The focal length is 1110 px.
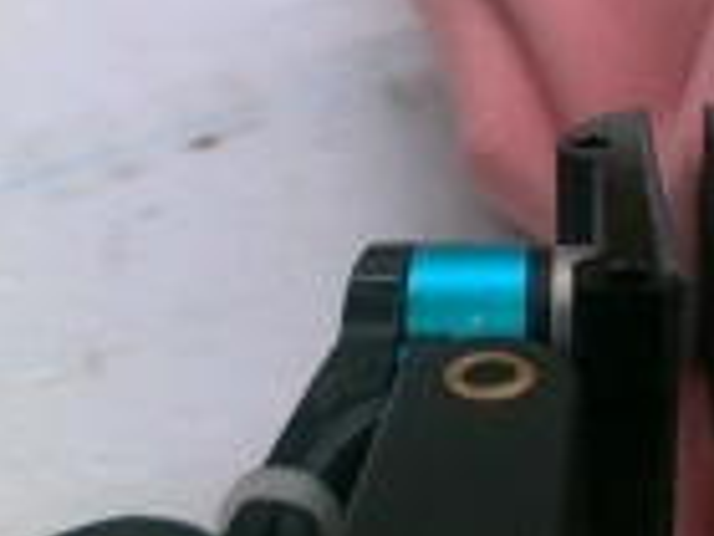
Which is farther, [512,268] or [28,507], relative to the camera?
[28,507]

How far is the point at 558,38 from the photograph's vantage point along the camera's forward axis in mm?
146

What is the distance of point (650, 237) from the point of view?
0.082 meters

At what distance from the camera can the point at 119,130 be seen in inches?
7.29

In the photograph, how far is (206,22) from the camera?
201 millimetres

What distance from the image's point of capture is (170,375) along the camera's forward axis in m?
0.155

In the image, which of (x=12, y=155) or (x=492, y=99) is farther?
(x=12, y=155)

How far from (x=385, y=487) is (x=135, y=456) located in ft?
0.292

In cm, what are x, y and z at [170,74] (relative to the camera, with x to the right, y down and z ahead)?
(-3.0, -3.3, 19.3)

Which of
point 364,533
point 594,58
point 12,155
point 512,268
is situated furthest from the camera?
point 12,155

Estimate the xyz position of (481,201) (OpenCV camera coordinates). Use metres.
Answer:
(0.020, -0.010, 0.170)

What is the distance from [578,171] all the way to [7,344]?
0.095m

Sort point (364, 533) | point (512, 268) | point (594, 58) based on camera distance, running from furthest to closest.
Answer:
point (594, 58) → point (512, 268) → point (364, 533)

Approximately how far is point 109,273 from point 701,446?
0.096 metres

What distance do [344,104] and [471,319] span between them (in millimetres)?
107

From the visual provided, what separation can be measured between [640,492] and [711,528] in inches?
0.65

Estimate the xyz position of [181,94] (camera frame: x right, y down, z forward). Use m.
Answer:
(-0.028, -0.029, 0.189)

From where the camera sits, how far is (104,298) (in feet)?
0.538

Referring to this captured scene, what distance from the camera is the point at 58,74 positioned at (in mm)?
194

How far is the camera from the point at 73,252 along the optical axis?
17.0 cm

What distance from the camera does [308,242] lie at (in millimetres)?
167

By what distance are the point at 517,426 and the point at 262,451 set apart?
0.271ft

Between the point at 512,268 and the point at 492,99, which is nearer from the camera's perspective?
the point at 512,268
